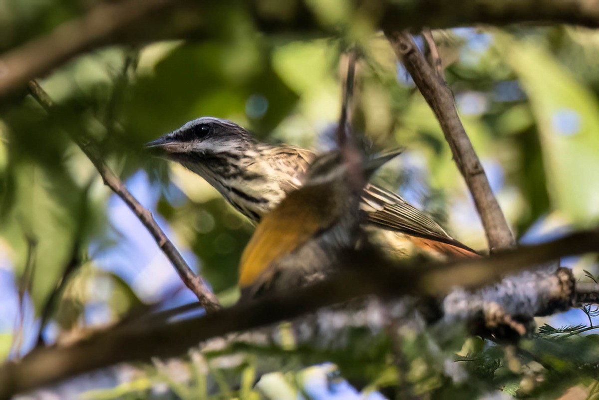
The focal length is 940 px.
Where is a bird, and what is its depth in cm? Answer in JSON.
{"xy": [282, 176], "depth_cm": 52.8}
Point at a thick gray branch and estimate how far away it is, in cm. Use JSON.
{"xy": [454, 138], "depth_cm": 41.5}
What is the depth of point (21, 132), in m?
0.311
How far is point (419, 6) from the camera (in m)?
0.314
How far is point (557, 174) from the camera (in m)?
0.519
